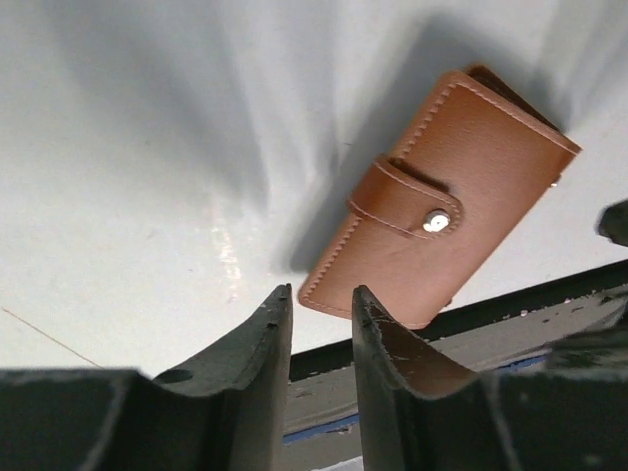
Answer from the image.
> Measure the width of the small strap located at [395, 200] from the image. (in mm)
approx. 20 mm
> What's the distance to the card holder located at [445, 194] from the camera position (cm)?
approx. 15.3 cm
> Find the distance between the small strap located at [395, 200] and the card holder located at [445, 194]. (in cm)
approx. 2.0 cm
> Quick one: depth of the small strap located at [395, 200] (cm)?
approx. 14.7 cm
